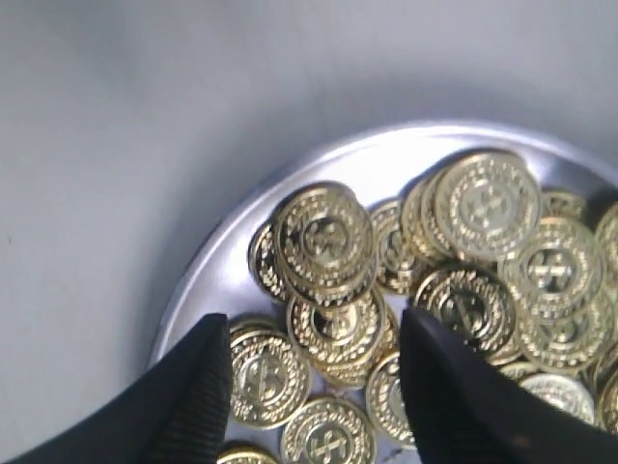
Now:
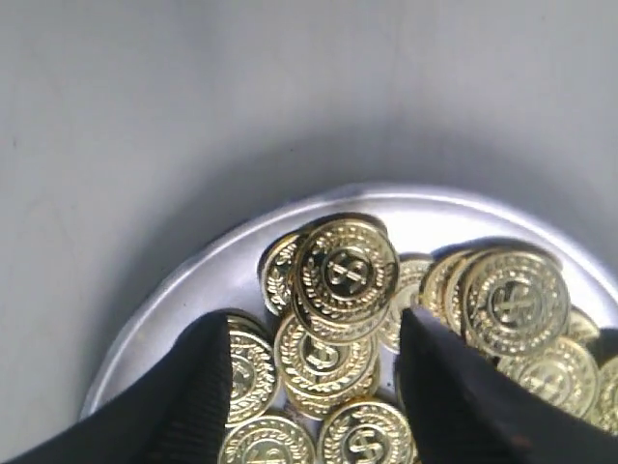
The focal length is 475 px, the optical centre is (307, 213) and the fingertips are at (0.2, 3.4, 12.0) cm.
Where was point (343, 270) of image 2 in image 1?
[321, 239]
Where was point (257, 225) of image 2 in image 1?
[230, 226]
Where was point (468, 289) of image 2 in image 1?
[441, 211]
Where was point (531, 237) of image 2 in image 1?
[482, 140]
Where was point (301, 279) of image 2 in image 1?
[287, 262]
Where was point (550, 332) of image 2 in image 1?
[530, 218]
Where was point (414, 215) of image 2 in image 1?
[367, 162]
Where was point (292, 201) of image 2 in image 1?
[252, 192]
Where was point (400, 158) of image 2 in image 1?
[337, 119]
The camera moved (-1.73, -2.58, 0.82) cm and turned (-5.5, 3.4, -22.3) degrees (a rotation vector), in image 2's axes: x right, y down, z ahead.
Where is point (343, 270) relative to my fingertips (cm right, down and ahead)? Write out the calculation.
In image 1: (321, 239)
Lens distortion: small
Corrected for the turn = (321, 239) rotated by (5.5, -3.4, 22.3) degrees = (291, 192)
Shift in y = 192 − 270 = -78 px
Pixels from centre = 192 − 213 = -21 px
Depth = (focal length × move down − pixels from centre × move ahead) ÷ shift = (475 × (-2.58) − (-21) × 0.82) ÷ (-78) = (-1225.5 − (-17.22)) ÷ (-78) = -1208.28 ÷ (-78) = 15.5 cm
Right of the camera = (x − centre x) × depth ÷ focal length = (343 − 307) × 15.5 ÷ 475 = 1.2 cm
Down from the camera = (y − centre y) × depth ÷ focal length = (270 − 213) × 15.5 ÷ 475 = 1.9 cm
From the fingertips = (right, down, depth) − fingertips = (1.2, 1.9, 15.5) − (0.2, 3.4, 12.0) = (1.0, -1.5, 3.5) cm
Between the fingers? no
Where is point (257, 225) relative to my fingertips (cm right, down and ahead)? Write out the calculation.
In image 1: (230, 226)
Lens distortion: small
Corrected for the turn = (230, 226) rotated by (5.5, -3.4, 22.3) degrees = (211, 145)
Shift in y = 145 − 225 = -80 px
Pixels from centre = 145 − 213 = -68 px
Depth = (focal length × move down − pixels from centre × move ahead) ÷ shift = (475 × (-2.58) − (-68) × 0.82) ÷ (-80) = (-1225.5 − (-55.76)) ÷ (-80) = -1169.74 ÷ (-80) = 14.6 cm
Right of the camera = (x − centre x) × depth ÷ focal length = (257 − 307) × 14.6 ÷ 475 = -1.5 cm
Down from the camera = (y − centre y) × depth ÷ focal length = (225 − 213) × 14.6 ÷ 475 = 0.4 cm
From the fingertips = (right, down, depth) − fingertips = (-1.5, 0.4, 14.6) − (0.2, 3.4, 12.0) = (-1.7, -3.0, 2.6) cm
Between the fingers? no
